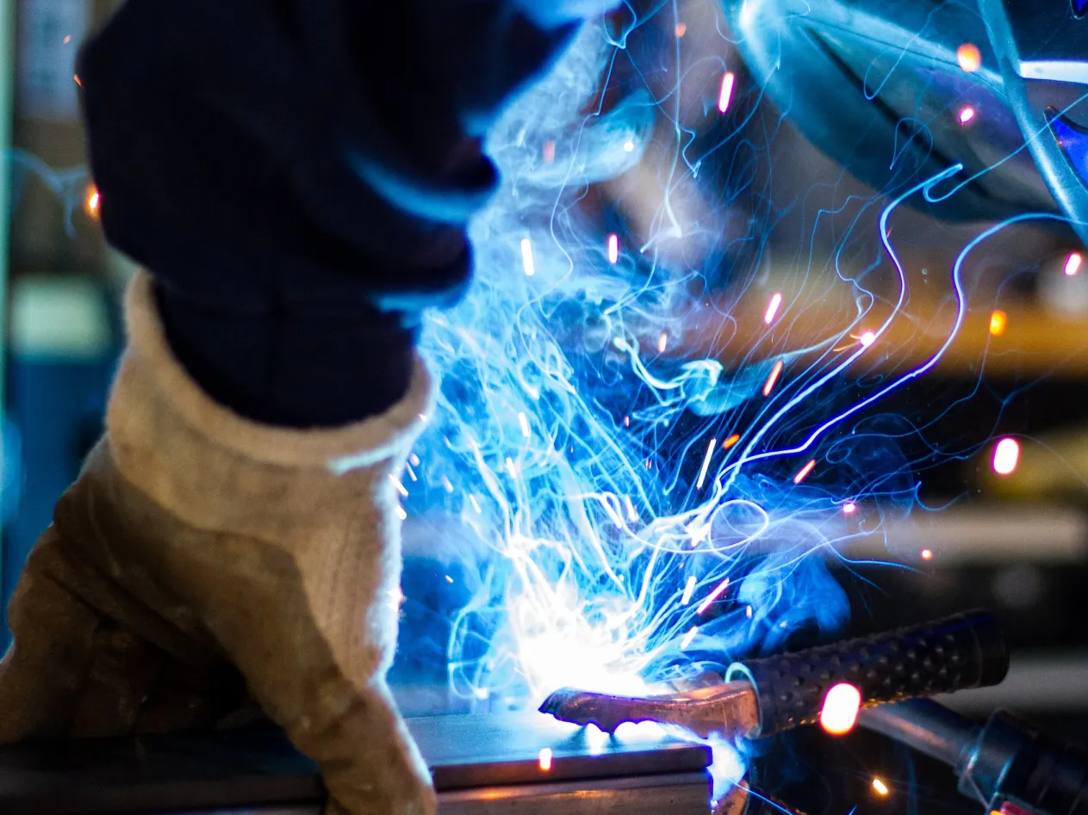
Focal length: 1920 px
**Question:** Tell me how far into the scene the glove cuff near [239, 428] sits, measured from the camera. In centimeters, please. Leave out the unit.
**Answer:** 67.6

